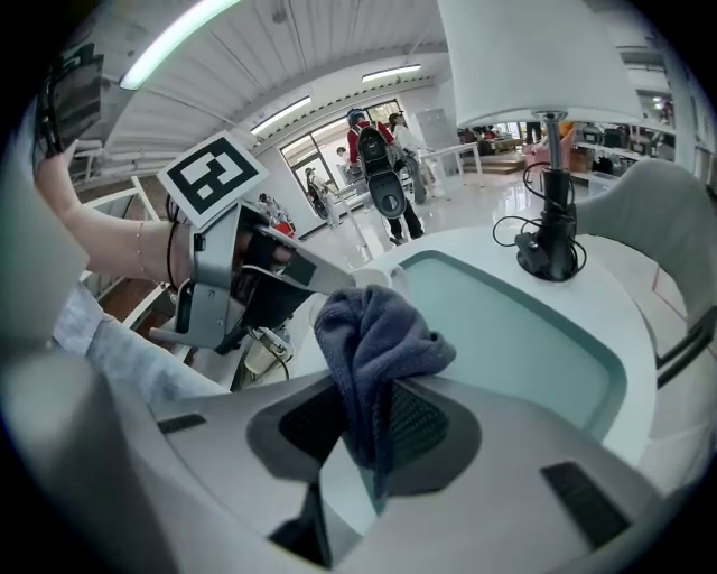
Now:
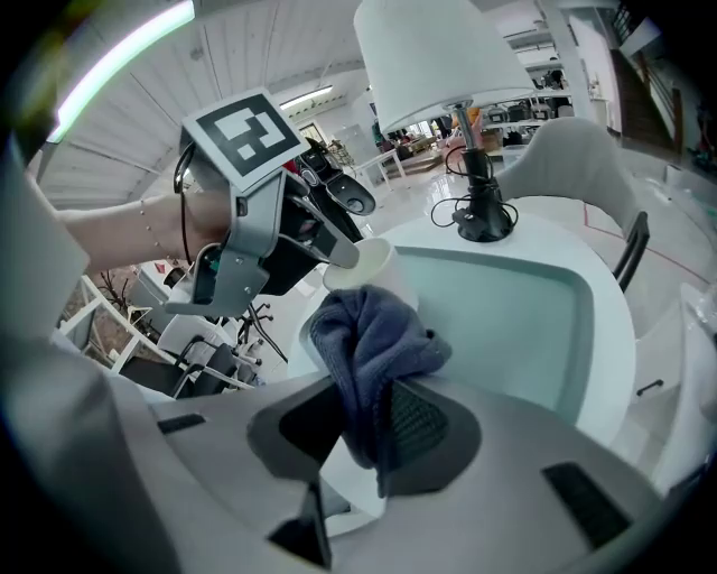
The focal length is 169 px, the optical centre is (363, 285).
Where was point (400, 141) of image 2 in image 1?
[484, 136]
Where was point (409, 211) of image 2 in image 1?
[477, 210]
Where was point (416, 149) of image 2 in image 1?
[499, 148]
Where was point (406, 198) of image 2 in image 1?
[477, 196]
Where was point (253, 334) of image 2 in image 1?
hidden
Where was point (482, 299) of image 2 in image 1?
[510, 345]
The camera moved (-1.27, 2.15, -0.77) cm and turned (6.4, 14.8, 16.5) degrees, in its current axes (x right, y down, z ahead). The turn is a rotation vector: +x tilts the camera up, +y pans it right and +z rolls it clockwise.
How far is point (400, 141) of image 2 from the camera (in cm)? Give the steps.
In image 1: (484, 136)
Lens distortion: too large to triangulate
Depth by eye: about 370.2 cm
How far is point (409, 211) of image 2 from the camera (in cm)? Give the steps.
In image 1: (477, 210)
Lens distortion: too large to triangulate
Depth by eye: about 210.9 cm
